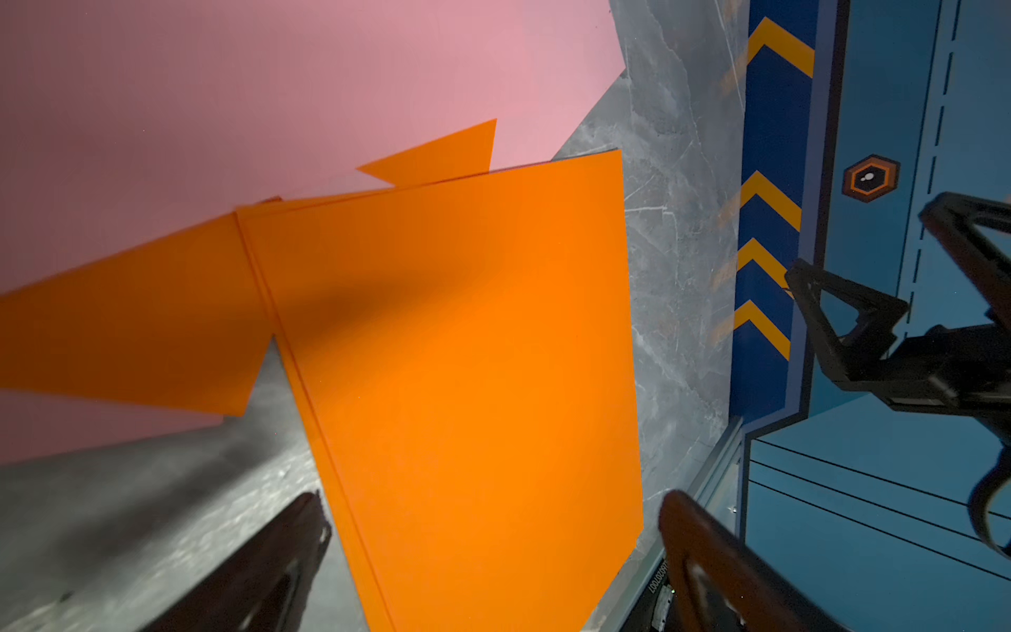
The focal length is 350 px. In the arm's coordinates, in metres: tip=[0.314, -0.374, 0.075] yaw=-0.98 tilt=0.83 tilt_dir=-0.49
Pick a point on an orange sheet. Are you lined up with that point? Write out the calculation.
Orange sheet: pixel (451, 295)
Where the gripper would land if lowered vertically: (392, 438)
Offset right in the picture ≈ 0.028 m
Offset up in the picture ≈ 0.050 m
Picture right, in the arm's axes = (cos(yaw), sin(yaw)) = (cos(-0.98), sin(-0.98)) = (0.557, -0.830)
Picture up, in the arm's axes = (-sin(yaw), cos(yaw)) = (0.830, 0.557)
Move = offset right * picture right + offset up * picture up = 0.028 * (0.557, -0.830) + 0.050 * (0.830, 0.557) = (0.057, 0.005) m
Goal = tip + move = (0.314, -0.374) + (0.057, 0.005) = (0.371, -0.369) m
Length of the move = sqrt(0.057^2 + 0.005^2) = 0.057 m
Lined up (within 0.02 m)? 0.057 >= 0.02, so no
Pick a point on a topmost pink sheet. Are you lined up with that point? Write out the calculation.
Topmost pink sheet: pixel (177, 110)
Where the gripper would land if lowered vertically: (392, 438)
Offset right in the picture ≈ -0.054 m
Offset up in the picture ≈ 0.096 m
Picture right, in the arm's axes = (cos(yaw), sin(yaw)) = (cos(-0.98), sin(-0.98)) = (0.557, -0.830)
Picture up, in the arm's axes = (-sin(yaw), cos(yaw)) = (0.830, 0.557)
Move = offset right * picture right + offset up * picture up = -0.054 * (0.557, -0.830) + 0.096 * (0.830, 0.557) = (0.050, 0.098) m
Goal = tip + move = (0.314, -0.374) + (0.050, 0.098) = (0.364, -0.276) m
Length of the move = sqrt(0.050^2 + 0.098^2) = 0.110 m
Lined up (within 0.02 m)? 0.110 >= 0.02, so no
